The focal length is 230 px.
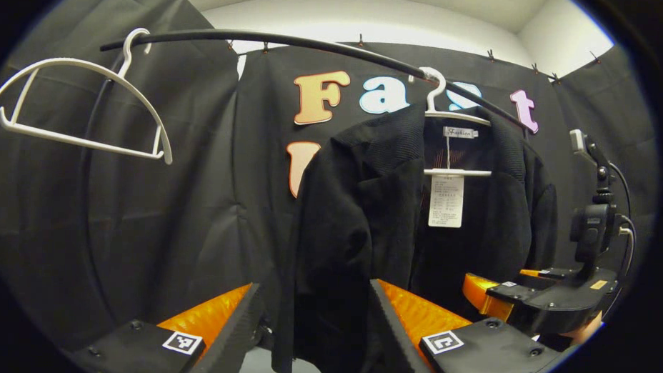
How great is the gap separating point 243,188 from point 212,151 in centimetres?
24.5

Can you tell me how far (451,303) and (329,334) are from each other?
21.8cm

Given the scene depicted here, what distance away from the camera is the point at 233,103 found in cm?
103.7

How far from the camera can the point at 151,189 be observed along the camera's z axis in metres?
0.584

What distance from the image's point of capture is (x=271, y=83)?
105.9cm

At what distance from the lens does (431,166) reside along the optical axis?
0.316m

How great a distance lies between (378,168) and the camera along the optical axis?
31.9 cm

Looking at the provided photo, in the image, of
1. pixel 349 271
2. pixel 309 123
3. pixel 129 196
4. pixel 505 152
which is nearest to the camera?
pixel 505 152

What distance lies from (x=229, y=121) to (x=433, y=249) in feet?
3.516

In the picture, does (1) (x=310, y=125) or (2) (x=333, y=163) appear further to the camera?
(1) (x=310, y=125)

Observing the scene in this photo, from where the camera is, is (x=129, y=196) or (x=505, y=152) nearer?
(x=505, y=152)

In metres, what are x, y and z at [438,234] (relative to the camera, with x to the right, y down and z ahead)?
(0.161, 0.082, 0.309)

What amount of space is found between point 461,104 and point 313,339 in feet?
3.710

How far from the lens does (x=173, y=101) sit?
645 millimetres

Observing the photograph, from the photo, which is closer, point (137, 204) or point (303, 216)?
point (303, 216)

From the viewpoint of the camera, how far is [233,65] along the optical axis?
1.023 meters

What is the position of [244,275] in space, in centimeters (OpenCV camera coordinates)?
(-40.6, 48.7, 96.0)

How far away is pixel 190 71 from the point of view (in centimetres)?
70.7

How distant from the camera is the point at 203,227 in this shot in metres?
0.823

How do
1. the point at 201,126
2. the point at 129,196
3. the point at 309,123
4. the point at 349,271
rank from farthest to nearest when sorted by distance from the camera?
the point at 309,123, the point at 201,126, the point at 129,196, the point at 349,271

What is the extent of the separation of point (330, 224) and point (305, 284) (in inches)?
4.71

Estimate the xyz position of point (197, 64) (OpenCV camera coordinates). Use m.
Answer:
(-0.579, -0.611, 0.741)

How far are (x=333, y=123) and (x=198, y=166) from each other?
2.021 ft
